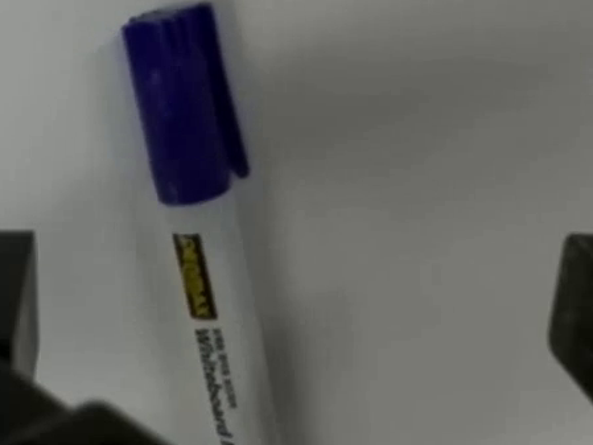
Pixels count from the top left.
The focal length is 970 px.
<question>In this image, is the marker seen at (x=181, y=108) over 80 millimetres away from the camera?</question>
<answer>Yes.</answer>
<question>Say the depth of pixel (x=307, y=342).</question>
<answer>The depth of pixel (x=307, y=342) is 226 millimetres.</answer>
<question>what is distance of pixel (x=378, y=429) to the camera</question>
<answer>Pixel (x=378, y=429) lies at roughly 236 millimetres from the camera.</answer>
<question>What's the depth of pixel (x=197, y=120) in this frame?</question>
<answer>In this image, the depth of pixel (x=197, y=120) is roughly 190 millimetres.</answer>
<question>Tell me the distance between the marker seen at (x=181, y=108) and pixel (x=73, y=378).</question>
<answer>distance from the marker seen at (x=181, y=108) to pixel (x=73, y=378) is roughly 72 millimetres</answer>
